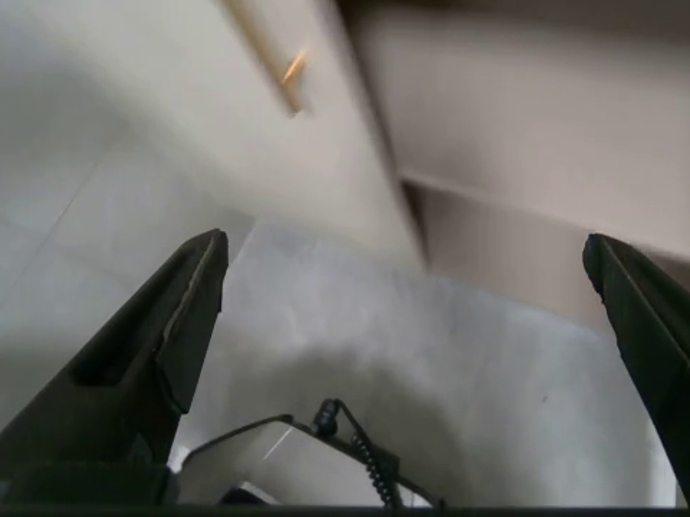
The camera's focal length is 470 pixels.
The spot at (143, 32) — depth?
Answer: 41.9 cm
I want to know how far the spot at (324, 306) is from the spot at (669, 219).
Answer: 64.7 cm
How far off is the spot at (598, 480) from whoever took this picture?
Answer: 71.2 cm
